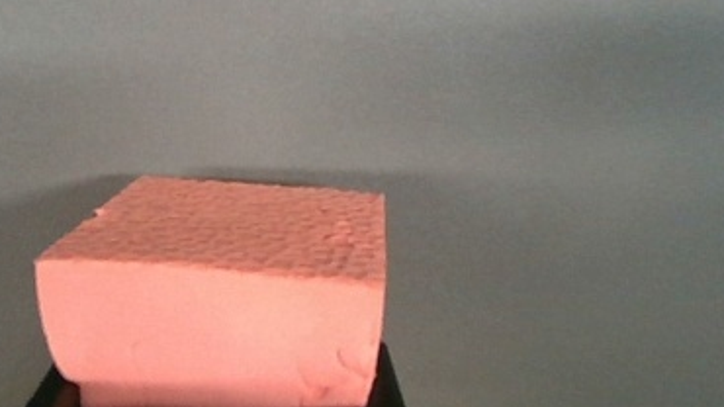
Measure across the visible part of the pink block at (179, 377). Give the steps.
Actual size ≈ 5.4 cm
Endpoints: (71, 377), (372, 377)
Apparent size = 372 − 71 = 301 px
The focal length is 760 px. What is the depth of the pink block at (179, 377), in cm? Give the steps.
Depth = focal length × actual size ÷ apparent size = 760 × 5.4 ÷ 301 = 13.6 cm
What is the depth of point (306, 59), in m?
0.205
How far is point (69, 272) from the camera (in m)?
0.128
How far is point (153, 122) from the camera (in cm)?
20.4
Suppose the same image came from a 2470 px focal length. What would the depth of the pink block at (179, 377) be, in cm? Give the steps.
Depth = focal length × actual size ÷ apparent size = 2470 × 5.4 ÷ 301 = 44.3 cm
